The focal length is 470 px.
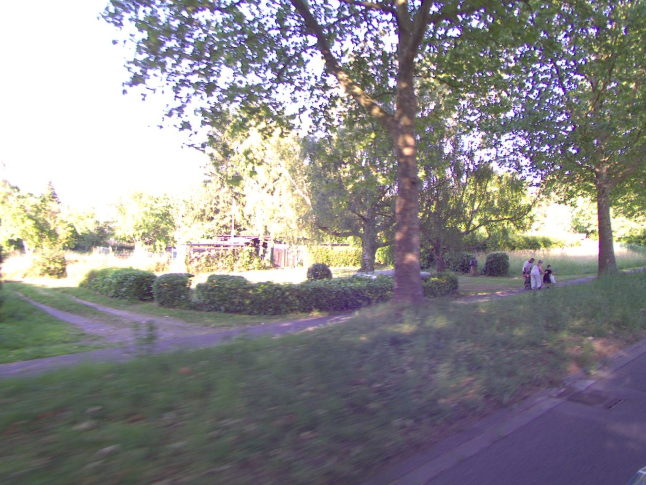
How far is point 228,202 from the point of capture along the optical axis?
179 ft

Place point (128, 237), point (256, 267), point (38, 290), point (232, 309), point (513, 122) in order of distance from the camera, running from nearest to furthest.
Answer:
point (232, 309)
point (513, 122)
point (38, 290)
point (256, 267)
point (128, 237)

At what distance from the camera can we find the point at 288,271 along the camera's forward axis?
1272 inches

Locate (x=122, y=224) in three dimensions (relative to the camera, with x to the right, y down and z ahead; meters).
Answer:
(-17.49, -1.52, 39.71)

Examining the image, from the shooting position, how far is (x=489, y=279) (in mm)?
29462

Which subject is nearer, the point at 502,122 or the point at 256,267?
the point at 502,122

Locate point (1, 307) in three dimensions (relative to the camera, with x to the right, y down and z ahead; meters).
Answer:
(-9.65, 1.88, 13.32)

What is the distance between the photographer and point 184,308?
51.6 feet

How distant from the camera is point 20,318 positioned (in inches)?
537

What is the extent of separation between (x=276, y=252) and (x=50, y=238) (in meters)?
15.2

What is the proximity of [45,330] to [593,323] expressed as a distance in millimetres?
12291

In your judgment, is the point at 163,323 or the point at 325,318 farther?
the point at 325,318

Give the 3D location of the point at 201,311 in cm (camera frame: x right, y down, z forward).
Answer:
(-402, 219, 1521)

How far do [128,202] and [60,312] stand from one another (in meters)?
29.6

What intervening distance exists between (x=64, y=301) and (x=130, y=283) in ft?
7.76

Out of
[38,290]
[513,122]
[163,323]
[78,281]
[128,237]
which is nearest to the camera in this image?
[163,323]

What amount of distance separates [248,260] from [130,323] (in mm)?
18817

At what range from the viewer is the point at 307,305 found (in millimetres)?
15531

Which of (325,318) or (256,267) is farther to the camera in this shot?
(256,267)

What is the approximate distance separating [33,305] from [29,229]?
14.0 m

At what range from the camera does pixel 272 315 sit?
49.3ft

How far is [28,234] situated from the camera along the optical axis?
2831cm

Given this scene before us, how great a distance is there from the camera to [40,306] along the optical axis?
53.0 feet
